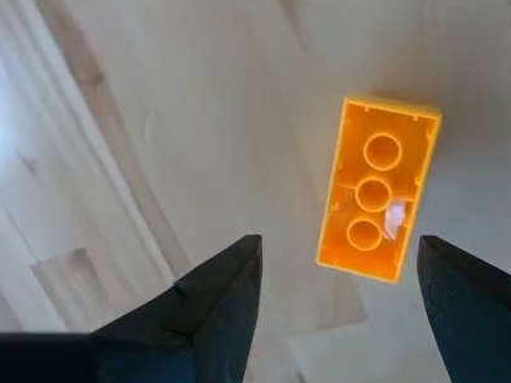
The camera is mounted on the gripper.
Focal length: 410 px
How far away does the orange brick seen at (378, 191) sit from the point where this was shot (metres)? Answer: 0.138 m.
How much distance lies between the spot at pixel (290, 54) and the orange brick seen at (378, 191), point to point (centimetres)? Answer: 6.4 cm.
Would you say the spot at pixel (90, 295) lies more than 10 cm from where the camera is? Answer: Yes.
